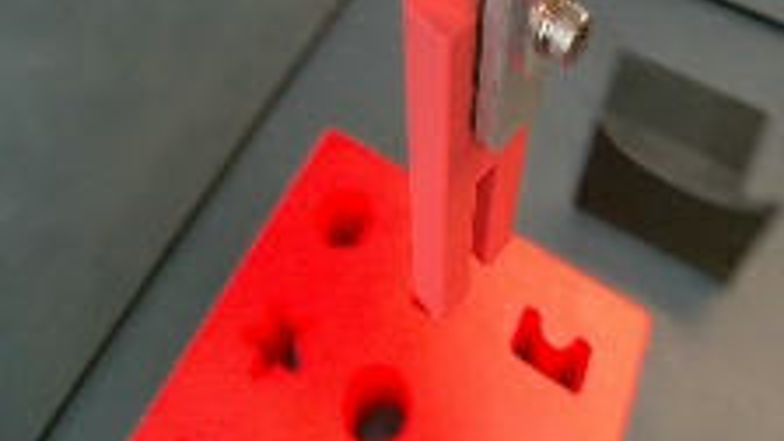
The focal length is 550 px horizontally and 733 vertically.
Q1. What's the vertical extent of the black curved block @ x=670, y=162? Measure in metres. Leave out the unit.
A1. 0.063

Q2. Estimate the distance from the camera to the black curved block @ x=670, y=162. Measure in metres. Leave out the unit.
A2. 0.429

